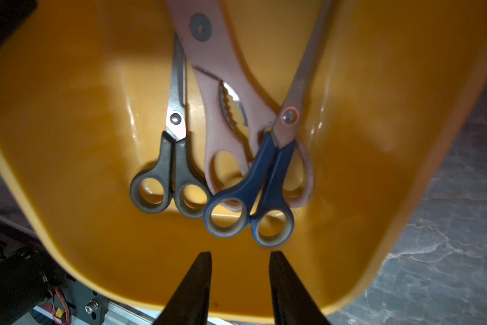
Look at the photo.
With respect to the dark-handled scissors seen at (269, 168), the fingertips show up on the left side of the frame.
Given the location of the dark-handled scissors seen at (269, 168), the move that brings the heaped scissors seen at (175, 155) there in camera terms is 6.8 cm to the right, 0.9 cm down and 1.4 cm back.
